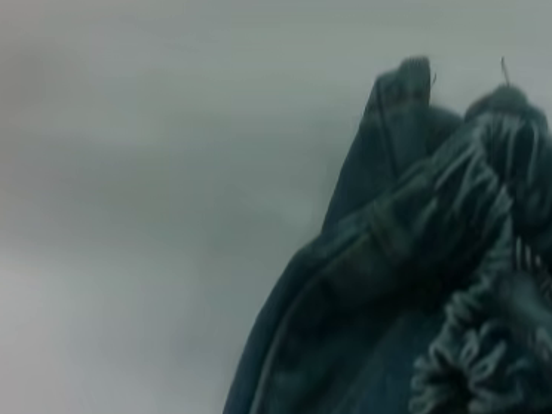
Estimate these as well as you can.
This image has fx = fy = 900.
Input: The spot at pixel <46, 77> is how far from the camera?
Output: About 333mm.
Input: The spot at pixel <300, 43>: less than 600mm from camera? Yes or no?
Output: Yes.
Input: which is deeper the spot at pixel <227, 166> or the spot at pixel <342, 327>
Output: The spot at pixel <227, 166>.
